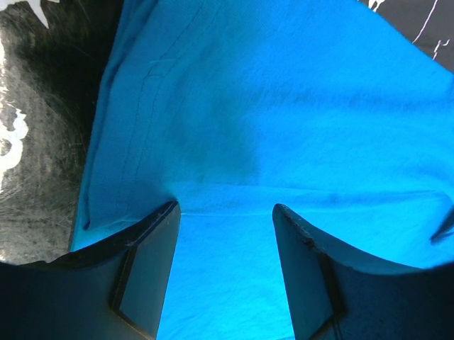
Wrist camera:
<question>How far in front of the end effector tip, along its axis, is the blue cloth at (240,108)?</question>
<answer>approximately 0.031 m</answer>
<question>Relative to the gripper, how far over to the left or right is the blue cloth?</question>
<answer>right: 0.008 m</answer>
